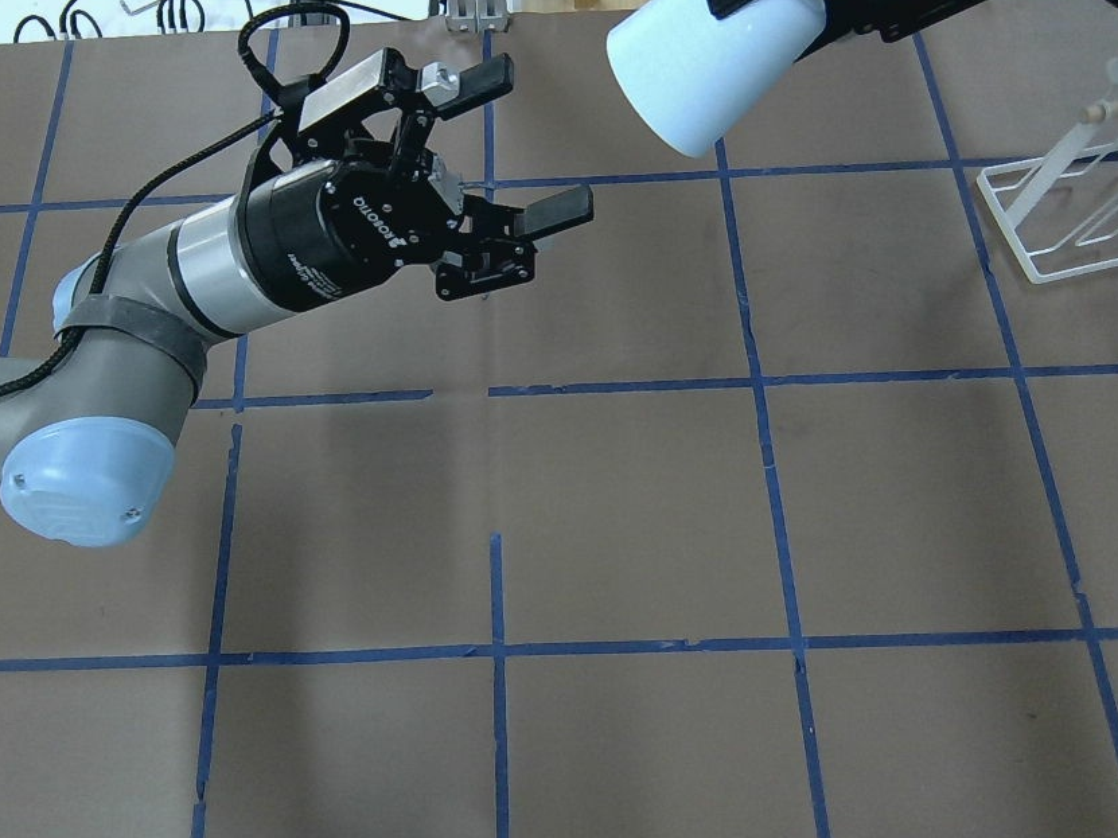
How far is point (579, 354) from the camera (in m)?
0.90
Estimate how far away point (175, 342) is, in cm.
52.7
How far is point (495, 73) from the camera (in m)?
0.43
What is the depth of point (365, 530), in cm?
83.5
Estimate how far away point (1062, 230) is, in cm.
90.5
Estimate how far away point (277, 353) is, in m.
0.91
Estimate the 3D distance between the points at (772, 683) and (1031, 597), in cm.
22.9
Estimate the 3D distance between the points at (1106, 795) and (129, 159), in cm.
107.5
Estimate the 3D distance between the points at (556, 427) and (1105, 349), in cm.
51.1
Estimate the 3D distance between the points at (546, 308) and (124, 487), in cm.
52.5
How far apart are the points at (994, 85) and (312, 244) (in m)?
0.85
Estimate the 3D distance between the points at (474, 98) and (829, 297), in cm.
58.8
